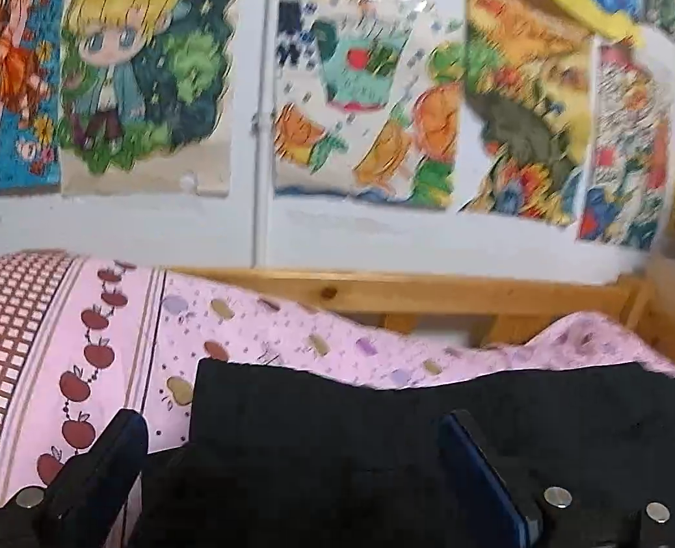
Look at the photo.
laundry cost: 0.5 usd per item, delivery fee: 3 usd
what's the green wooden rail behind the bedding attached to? the wooden rail behind the bedding is actually a light brown, natural wood colour, not green.
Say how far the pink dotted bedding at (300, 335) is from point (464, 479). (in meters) Approx. 0.241 m.
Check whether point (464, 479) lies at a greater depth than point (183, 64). Nope.
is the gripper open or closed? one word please open
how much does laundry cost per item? 0.5 usd per item
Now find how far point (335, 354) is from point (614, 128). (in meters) Approx. 0.656 m.
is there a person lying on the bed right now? no, nobody's there
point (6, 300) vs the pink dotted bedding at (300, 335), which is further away The pink dotted bedding at (300, 335).
